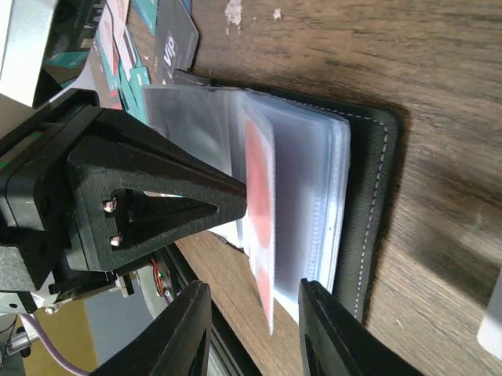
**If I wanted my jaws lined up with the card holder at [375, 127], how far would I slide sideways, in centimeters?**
It's 3.5 cm to the right.

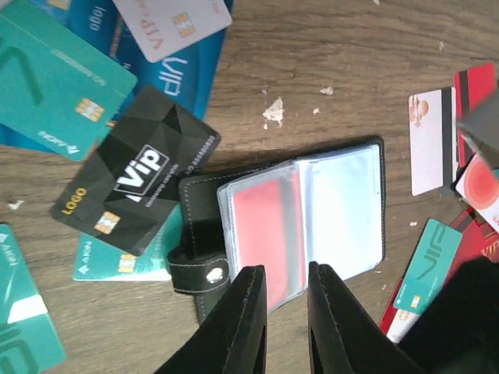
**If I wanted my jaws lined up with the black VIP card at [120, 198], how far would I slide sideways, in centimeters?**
It's 9.2 cm to the left.

